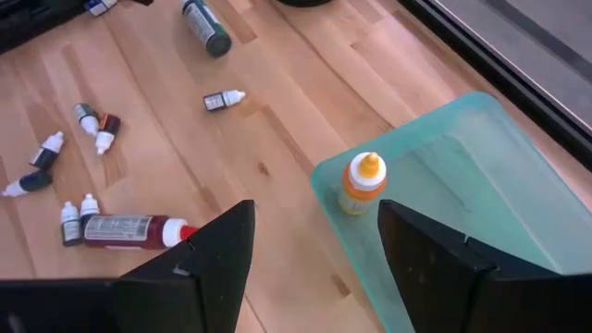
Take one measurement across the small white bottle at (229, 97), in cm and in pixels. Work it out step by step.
Actual span ≈ 5.1 cm
Endpoints: (204, 104), (245, 93)
Apparent span = sqrt((245 - 204)^2 + (104 - 93)^2) = 42 px
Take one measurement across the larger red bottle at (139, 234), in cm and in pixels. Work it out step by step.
Actual span ≈ 3.1 cm
Endpoints: (139, 215), (139, 248)
Apparent span = 248 - 215 = 33 px
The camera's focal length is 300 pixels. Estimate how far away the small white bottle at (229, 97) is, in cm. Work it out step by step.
Distance from the camera = focal length * actual span / apparent span = 300 * 5.1 / 42 = 36.4 cm
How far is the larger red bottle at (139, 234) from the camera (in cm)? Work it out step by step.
Distance from the camera = focal length * actual span / apparent span = 300 * 3.1 / 33 = 28.2 cm
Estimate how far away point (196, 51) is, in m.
0.40
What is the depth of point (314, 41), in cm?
39.7
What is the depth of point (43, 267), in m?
0.32
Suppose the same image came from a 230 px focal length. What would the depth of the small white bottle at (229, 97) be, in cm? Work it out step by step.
Distance from the camera = focal length * actual span / apparent span = 230 * 5.1 / 42 = 27.9 cm
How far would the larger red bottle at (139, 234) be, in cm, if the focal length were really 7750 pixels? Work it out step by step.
Distance from the camera = focal length * actual span / apparent span = 7750 * 3.1 / 33 = 728.0 cm
